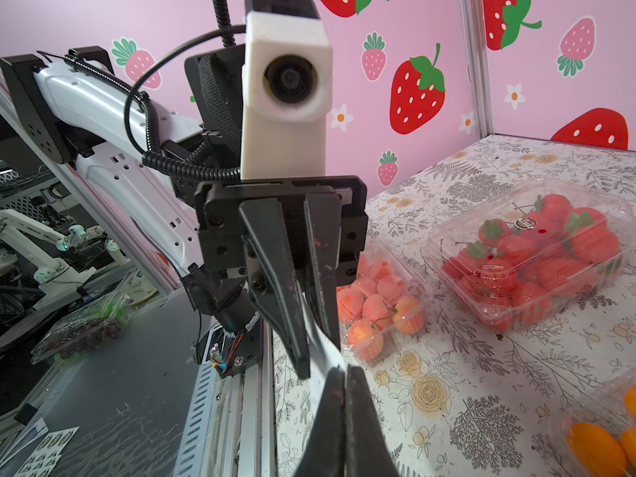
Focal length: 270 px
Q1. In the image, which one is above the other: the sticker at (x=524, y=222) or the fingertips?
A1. the sticker at (x=524, y=222)

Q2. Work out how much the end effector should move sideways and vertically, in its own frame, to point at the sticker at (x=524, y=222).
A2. 212 mm to the right, 43 mm down

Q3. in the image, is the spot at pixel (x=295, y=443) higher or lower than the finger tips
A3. lower

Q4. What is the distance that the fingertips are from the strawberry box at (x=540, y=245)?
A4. 313 mm

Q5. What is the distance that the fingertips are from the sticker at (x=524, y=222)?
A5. 315 mm

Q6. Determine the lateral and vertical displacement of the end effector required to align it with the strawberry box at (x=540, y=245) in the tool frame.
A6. 225 mm to the right, 61 mm down

